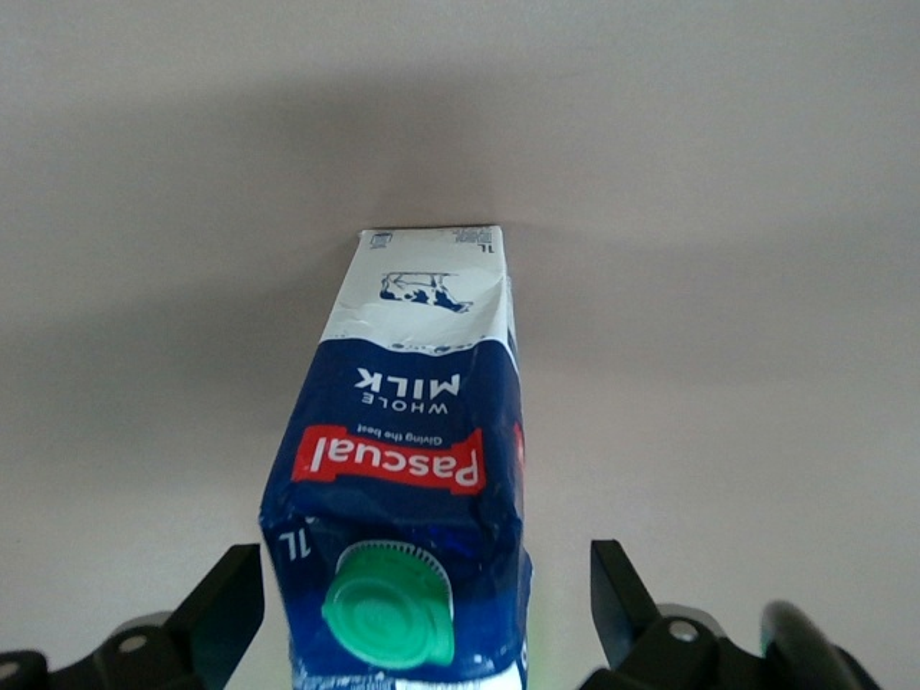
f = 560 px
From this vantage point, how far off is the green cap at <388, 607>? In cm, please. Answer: 13.5 cm.
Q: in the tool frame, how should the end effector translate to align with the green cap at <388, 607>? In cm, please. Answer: Left by 0.8 cm and down by 0.0 cm.
